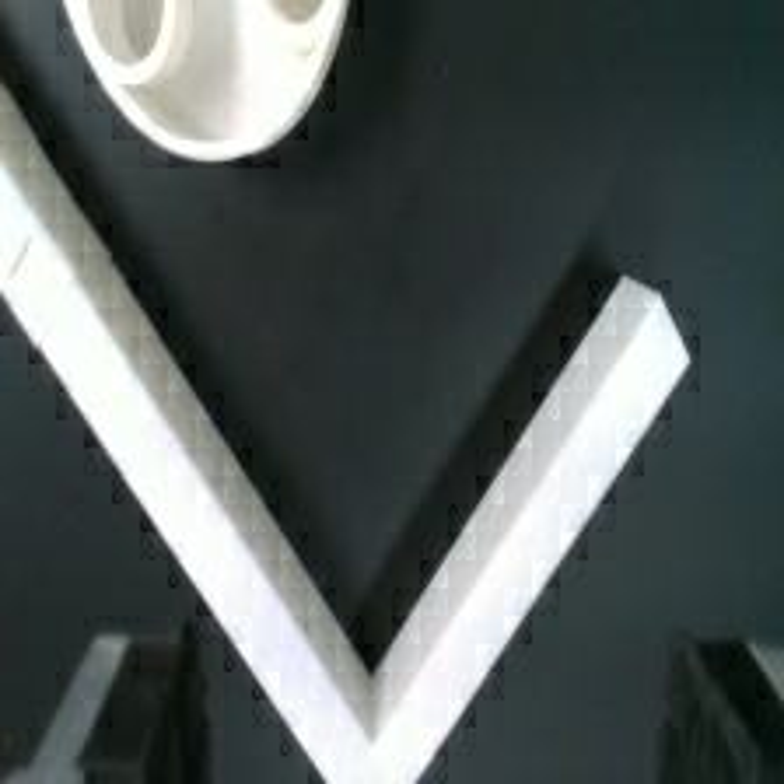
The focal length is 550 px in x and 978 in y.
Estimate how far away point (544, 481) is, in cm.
21.6
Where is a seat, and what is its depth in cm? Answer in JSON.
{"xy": [218, 64], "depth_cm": 20.8}
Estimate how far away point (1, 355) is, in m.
0.225
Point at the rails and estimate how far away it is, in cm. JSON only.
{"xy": [292, 614], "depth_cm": 21.7}
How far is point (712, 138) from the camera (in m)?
0.234
